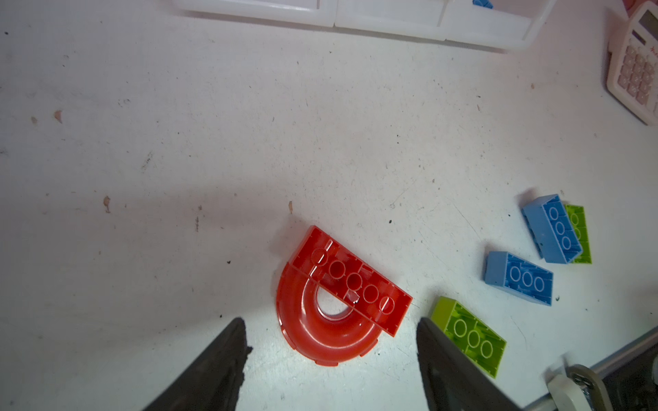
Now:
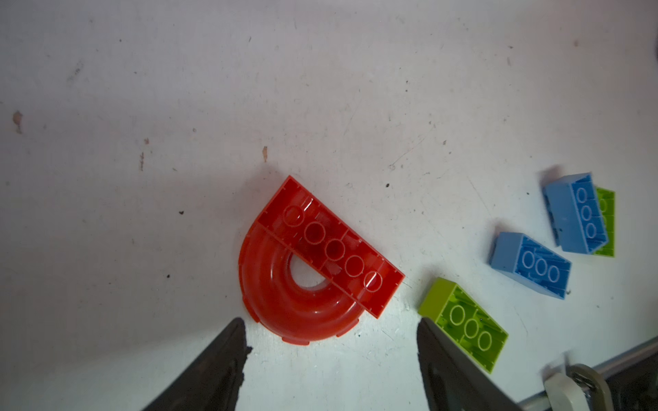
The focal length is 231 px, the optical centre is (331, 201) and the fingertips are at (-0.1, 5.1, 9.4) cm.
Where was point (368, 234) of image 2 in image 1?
[378, 265]
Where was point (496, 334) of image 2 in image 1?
[495, 342]
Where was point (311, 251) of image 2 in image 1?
[335, 284]
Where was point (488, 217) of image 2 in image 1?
[478, 239]
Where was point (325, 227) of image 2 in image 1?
[345, 264]
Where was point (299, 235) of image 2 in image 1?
[324, 272]
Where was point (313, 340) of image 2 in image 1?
[340, 361]
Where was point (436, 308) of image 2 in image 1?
[442, 323]
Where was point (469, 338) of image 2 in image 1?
[473, 348]
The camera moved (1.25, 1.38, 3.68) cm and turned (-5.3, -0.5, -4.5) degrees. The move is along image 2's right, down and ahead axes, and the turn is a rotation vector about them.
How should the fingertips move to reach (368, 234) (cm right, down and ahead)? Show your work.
Match in image 1: (378, 265)
Lens distortion: small, but non-square pixels can throw off triangulation
Depth by eye ~ 17.1 cm
Right of the camera = (x - centre x) * depth / focal length = (368 - 331) * 17.1 / 231 = 2.7 cm
Down from the camera = (y - centre y) * depth / focal length = (234 - 201) * 17.1 / 231 = 2.4 cm
Offset = (right, down, depth) - fingertips = (2.7, 2.4, 17.1) - (-0.1, 5.1, 9.4) = (2.8, -2.7, 7.7) cm
Is that point where the fingertips would close? no
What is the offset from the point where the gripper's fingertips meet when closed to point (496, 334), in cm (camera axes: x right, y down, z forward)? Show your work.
Match in image 1: (495, 342)
Lens distortion: small, but non-square pixels can throw off triangulation
Depth by eye ~ 17.6 cm
Right of the camera ~ 12.6 cm
Down from the camera ~ 9.5 cm
Offset = (right, down, depth) - fingertips = (12.6, 9.5, 17.6) - (-0.1, 5.1, 9.4) = (12.7, 4.4, 8.2) cm
Is that point where the fingertips would close? no
